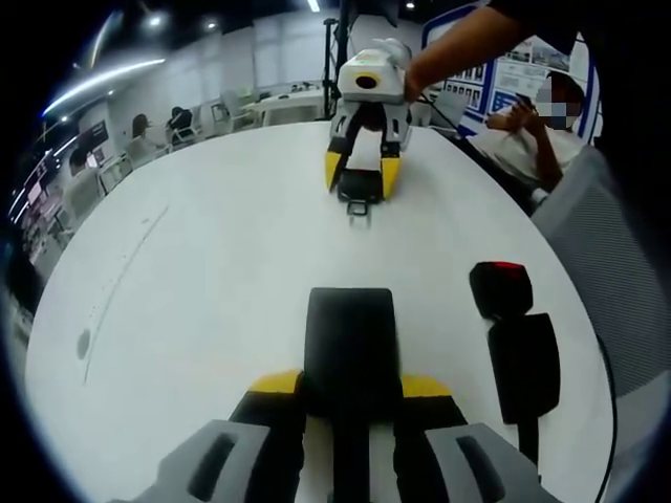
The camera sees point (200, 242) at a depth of 8 inches.
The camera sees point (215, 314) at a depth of 6 inches.
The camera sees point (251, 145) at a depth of 17 inches.
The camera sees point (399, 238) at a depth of 8 inches.
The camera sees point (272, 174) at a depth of 12 inches.
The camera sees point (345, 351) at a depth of 4 inches.
